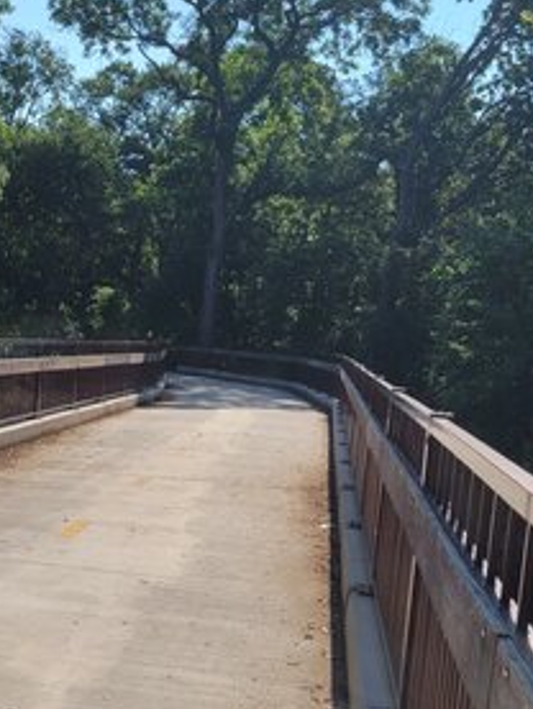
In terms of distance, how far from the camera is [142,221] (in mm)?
59669

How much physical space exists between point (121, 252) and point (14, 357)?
42.4m

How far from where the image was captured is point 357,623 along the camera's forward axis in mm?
7201

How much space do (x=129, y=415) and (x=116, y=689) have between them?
63.8 feet

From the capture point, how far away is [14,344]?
18765mm

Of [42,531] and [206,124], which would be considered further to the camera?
[206,124]

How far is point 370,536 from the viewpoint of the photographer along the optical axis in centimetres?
949

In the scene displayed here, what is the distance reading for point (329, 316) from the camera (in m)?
59.2

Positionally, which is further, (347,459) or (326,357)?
(326,357)

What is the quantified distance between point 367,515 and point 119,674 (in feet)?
12.8

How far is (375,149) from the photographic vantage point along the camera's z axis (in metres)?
56.3

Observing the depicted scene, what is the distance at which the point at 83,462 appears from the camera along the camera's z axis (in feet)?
54.1

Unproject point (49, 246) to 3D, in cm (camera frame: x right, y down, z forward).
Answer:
(-960, -473, 5671)

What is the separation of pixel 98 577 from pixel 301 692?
276cm

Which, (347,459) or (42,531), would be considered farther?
(347,459)

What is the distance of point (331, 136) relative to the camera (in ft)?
199

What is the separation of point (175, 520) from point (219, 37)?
48.1 meters

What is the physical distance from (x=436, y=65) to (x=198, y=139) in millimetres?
12421

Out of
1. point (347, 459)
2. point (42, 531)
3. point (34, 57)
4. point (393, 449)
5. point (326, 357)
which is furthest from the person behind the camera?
point (34, 57)

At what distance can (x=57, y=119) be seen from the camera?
59.2 m

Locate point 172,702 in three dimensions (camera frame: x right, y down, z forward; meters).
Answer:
(-0.47, 1.76, 6.28)

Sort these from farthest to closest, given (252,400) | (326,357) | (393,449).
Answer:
1. (326,357)
2. (252,400)
3. (393,449)

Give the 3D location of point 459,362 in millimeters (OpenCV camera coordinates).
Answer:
(4690, 220, 31467)
